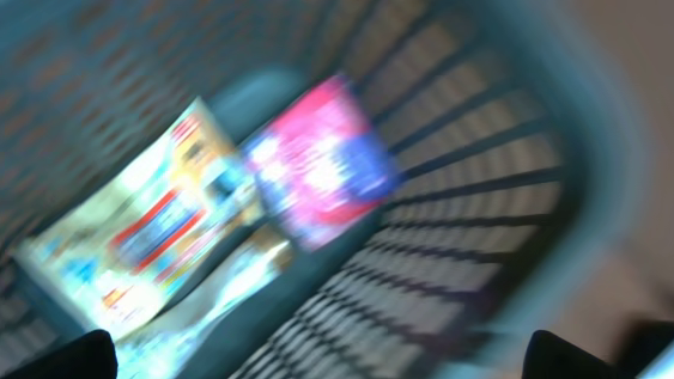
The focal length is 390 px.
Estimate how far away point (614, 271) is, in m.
0.57
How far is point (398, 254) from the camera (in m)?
0.35
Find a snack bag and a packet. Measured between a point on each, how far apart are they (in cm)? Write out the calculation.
Snack bag: pixel (320, 164), depth ≈ 37.6 cm
Packet: pixel (115, 257), depth ≈ 35.7 cm
Offset across the image ≈ 20.8 cm
Depth offset = 37.6 - 35.7 = 1.9 cm
Distance = √(offset across the image² + depth offset²) = √(20.8² + 1.9²) = 20.9 cm
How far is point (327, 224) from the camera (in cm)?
38.8
